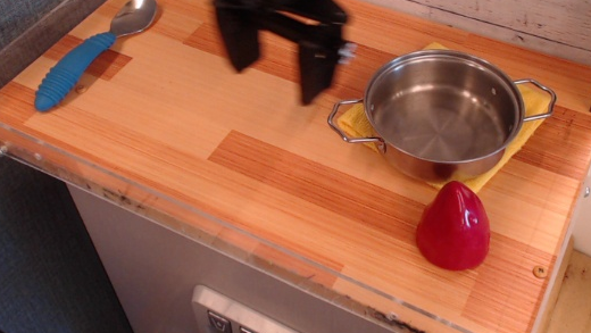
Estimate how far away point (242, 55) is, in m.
0.441
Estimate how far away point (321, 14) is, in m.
0.373
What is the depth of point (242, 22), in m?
0.428
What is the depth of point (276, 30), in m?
0.407
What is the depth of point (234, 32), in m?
0.426
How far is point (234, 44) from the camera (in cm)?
43.1
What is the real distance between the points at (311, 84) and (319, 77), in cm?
0.6
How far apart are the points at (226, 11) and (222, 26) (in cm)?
1.4
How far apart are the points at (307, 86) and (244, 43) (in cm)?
6.1
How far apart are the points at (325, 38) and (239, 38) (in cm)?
7.4
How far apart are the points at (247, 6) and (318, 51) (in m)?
0.061
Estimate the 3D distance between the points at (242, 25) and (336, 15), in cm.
8.7
